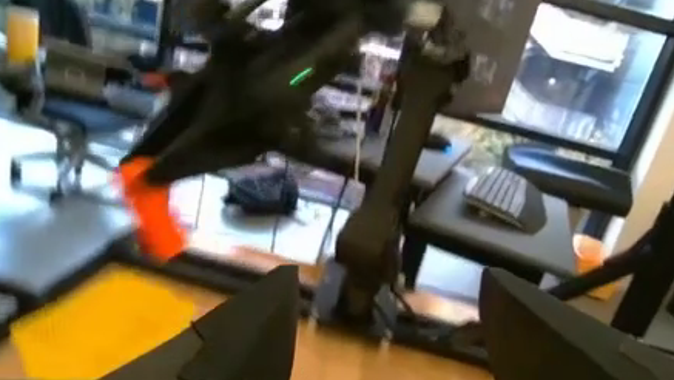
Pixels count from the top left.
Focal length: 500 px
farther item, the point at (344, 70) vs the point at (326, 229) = The point at (326, 229).
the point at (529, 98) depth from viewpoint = 134 in.
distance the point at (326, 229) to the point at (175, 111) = 111 in.
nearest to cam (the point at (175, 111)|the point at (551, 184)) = The point at (175, 111).
